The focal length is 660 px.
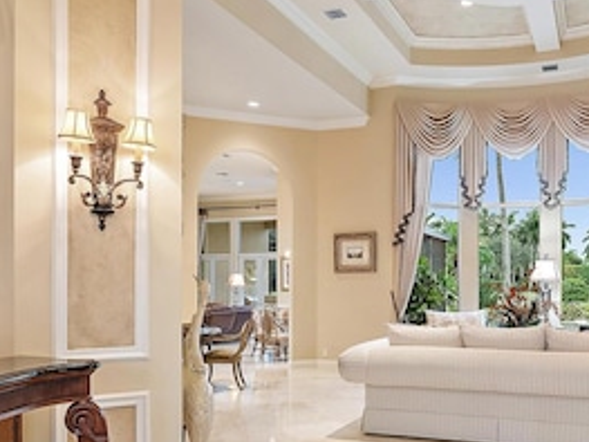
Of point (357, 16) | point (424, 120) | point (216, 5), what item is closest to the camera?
point (216, 5)

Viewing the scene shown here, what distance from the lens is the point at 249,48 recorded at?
6.66 metres

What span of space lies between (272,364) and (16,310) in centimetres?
725

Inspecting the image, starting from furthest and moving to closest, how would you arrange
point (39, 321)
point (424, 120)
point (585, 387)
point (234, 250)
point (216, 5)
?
point (234, 250), point (424, 120), point (216, 5), point (585, 387), point (39, 321)

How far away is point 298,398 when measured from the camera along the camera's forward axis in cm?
682

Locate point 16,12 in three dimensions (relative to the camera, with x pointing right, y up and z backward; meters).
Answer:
(-1.08, 0.80, -2.82)

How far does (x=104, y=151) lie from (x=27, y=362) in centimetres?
92

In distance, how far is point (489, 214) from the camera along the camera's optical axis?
9.29m

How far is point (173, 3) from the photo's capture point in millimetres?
3116

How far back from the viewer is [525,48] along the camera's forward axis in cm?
849

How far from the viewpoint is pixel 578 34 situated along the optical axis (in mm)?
8111

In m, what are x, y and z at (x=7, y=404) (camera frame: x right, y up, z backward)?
(-0.90, -0.59, -2.15)

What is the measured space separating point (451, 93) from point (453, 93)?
0.10ft

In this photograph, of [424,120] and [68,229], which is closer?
[68,229]

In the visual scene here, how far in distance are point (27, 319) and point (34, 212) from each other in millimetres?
430

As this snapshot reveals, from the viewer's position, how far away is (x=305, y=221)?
9477 millimetres

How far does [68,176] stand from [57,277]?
1.36 feet

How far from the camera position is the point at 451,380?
4827 millimetres

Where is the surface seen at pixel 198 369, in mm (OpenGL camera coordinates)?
(-476, -756, -3359)

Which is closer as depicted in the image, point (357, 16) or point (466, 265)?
point (357, 16)

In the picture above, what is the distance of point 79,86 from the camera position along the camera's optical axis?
2.92 meters

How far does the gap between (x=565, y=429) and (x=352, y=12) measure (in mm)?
4662

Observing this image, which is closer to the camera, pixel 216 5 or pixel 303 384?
pixel 216 5
